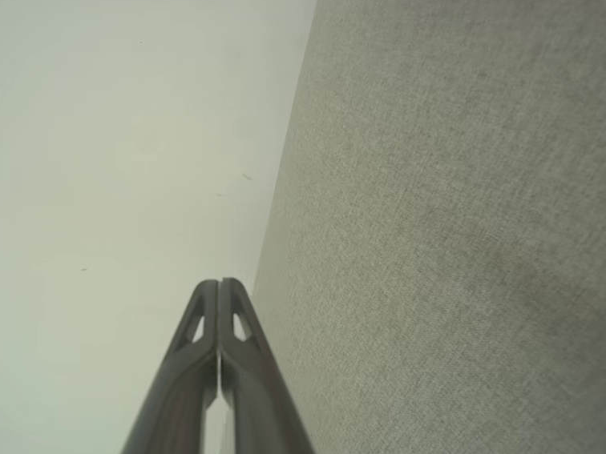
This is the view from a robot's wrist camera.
Question: please estimate depth for pixel <410, 297>
(in cm) Just the number.
Answer: 19.8

Question: depth of pixel <436, 126>
(in cm) Just the number.
Answer: 20.0

Question: Out of pixel <504, 280> and pixel <600, 301>, which is closer in?
Answer: pixel <600, 301>

Question: Q: distance between pixel <457, 372> and pixel <504, 280>? (in cm) Just the number.
Answer: 4.3

